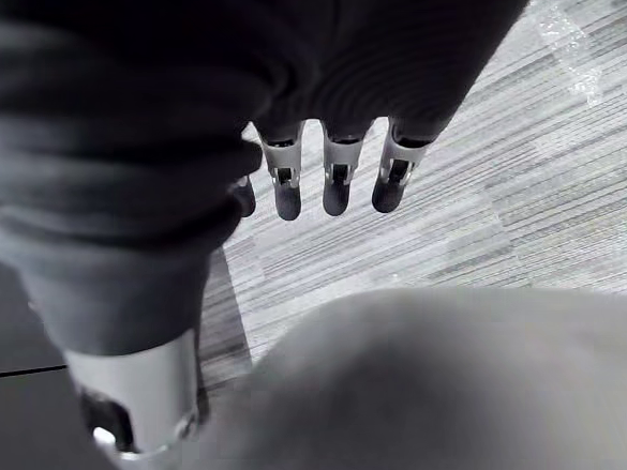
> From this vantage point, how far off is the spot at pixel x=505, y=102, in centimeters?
53.1 centimeters
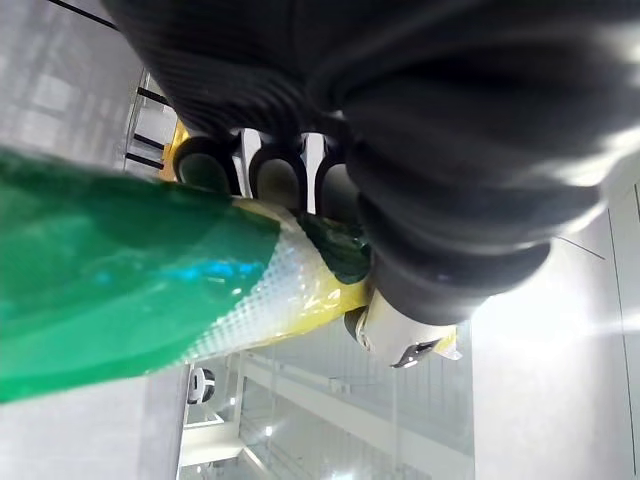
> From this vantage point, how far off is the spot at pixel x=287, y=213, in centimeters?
7.3 centimeters
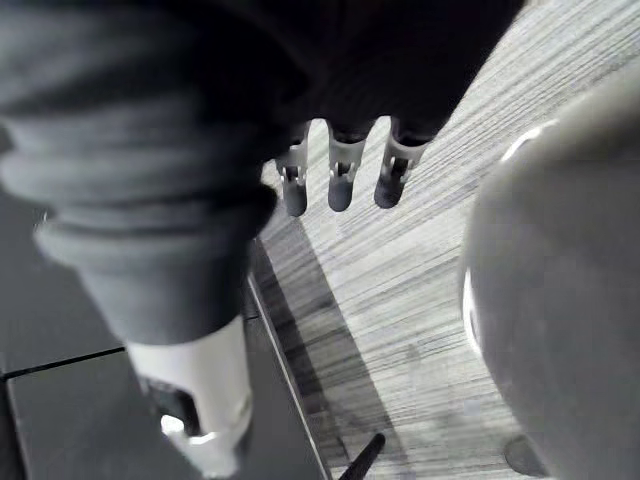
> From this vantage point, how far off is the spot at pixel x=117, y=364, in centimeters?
34.2 centimeters
